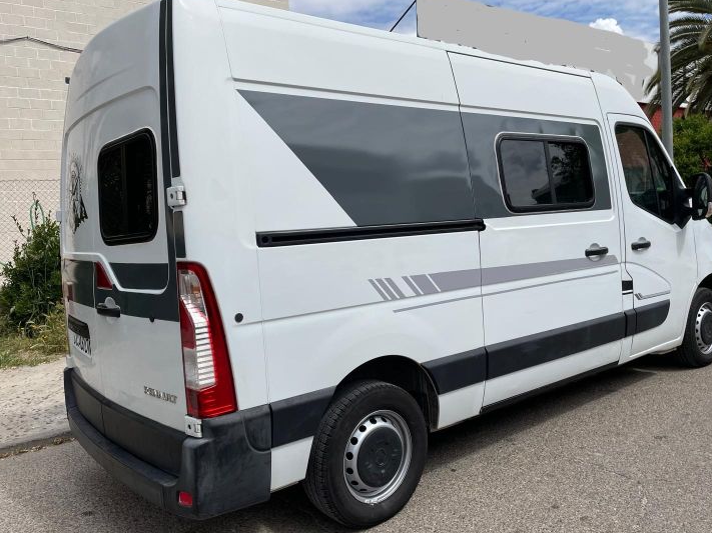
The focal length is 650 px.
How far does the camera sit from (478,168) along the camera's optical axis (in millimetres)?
3881

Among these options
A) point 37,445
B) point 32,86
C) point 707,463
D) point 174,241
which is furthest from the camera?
point 32,86

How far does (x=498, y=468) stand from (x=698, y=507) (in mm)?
1109

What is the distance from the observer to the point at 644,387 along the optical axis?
5492 millimetres

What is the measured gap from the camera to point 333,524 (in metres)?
3.43

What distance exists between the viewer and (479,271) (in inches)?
152

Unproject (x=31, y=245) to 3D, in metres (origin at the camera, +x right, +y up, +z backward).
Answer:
(-4.12, 0.27, -8.20)

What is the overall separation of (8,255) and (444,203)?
8.80m

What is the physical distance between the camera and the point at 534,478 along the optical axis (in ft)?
12.6

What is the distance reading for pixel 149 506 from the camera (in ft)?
12.6

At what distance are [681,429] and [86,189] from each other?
4.18 m

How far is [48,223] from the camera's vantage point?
27.9ft

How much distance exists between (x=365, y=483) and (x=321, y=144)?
1739 millimetres

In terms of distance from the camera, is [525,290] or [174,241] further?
[525,290]

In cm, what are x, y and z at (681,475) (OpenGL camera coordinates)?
(190, -122, -377)

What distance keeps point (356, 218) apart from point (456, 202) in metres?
0.76

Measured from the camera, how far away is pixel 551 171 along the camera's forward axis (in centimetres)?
439

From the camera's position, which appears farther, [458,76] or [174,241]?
[458,76]

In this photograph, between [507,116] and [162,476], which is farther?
[507,116]

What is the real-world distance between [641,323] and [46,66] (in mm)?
9857

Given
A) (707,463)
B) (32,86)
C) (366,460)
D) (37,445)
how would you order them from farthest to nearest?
(32,86), (37,445), (707,463), (366,460)

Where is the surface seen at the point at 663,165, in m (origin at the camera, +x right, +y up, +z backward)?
(2.55, 0.84, -5.38)

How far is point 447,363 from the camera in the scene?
3667 mm
